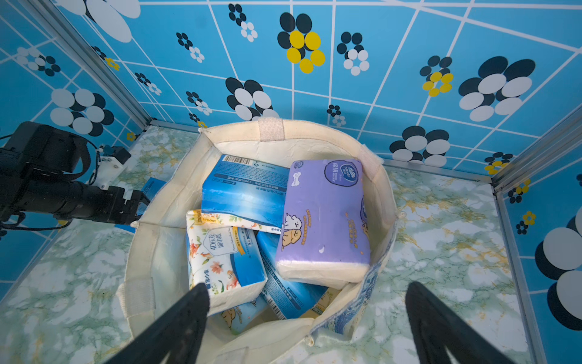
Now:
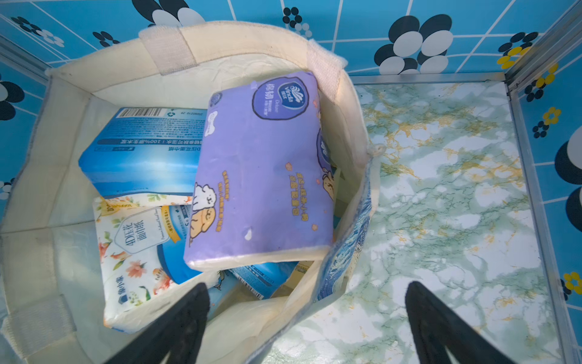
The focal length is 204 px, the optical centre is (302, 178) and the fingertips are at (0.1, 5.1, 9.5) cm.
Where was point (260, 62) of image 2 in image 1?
[323, 145]
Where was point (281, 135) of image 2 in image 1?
[342, 195]
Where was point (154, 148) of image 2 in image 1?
[247, 185]
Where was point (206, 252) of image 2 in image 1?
[293, 256]
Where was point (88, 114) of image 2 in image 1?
[206, 155]
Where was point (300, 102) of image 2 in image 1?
[353, 177]
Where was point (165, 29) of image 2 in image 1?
[274, 119]
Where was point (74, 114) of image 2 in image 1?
[201, 154]
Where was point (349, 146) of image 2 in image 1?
[378, 209]
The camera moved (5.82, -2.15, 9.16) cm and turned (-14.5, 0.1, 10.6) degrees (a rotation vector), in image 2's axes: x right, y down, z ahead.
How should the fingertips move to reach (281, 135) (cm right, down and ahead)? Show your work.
In image 1: (342, 195)
Lens distortion: small
Corrected for the turn = (342, 195) rotated by (14.5, -0.1, -10.6) degrees = (340, 135)
Shift in x = 340 - 281 = 59 px
Pixels from centre = 340 - 302 = 38 px
Depth = (focal length * move right - pixels from centre * move ahead) / shift = (204 * 5.82 - 38 * 9.16) / 59 = (1187.28 - 348.08) / 59 = 839.2 / 59 = 14.2 cm
Right of the camera ≈ -1.5 cm
Down from the camera ≈ -2.8 cm
From the fingertips = (right, down, depth) - fingertips = (-1.5, -2.8, 14.2) - (0.1, 5.1, 9.5) = (-1.6, -7.9, 4.7) cm
Between the fingers? no
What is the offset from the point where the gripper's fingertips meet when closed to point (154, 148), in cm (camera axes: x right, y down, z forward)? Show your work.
In image 1: (247, 185)
Lens distortion: small
Corrected for the turn = (247, 185) rotated by (14.5, -0.1, -10.6) degrees = (243, 143)
Shift in x = 243 - 154 = 89 px
Pixels from centre = 243 - 302 = -59 px
Depth = (focal length * move right - pixels from centre * move ahead) / shift = (204 * 5.82 - (-59) * 9.16) / 89 = (1187.28 - (-540.44)) / 89 = 1727.72 / 89 = 19.4 cm
Right of the camera ≈ -14.2 cm
Down from the camera ≈ -2.7 cm
From the fingertips = (right, down, depth) - fingertips = (-14.2, -2.7, 19.4) - (0.1, 5.1, 9.5) = (-14.3, -7.8, 9.9) cm
Between the fingers? no
